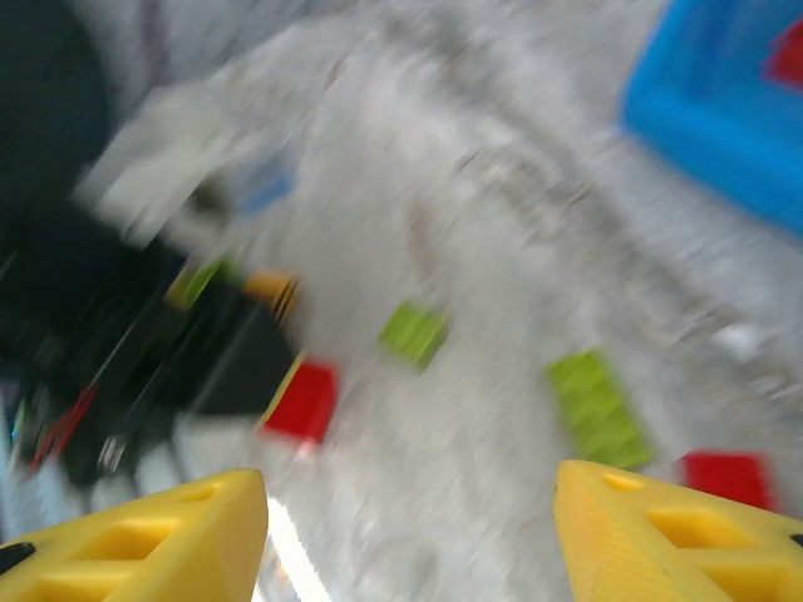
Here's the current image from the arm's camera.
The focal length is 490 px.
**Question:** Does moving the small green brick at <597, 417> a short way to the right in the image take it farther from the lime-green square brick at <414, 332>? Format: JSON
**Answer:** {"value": "yes"}

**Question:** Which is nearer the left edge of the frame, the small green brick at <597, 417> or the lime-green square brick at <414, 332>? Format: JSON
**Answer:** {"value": "the lime-green square brick"}

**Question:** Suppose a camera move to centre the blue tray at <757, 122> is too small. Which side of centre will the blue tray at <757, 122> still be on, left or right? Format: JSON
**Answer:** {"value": "right"}

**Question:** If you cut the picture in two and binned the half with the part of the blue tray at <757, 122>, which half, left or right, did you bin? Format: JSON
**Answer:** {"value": "right"}

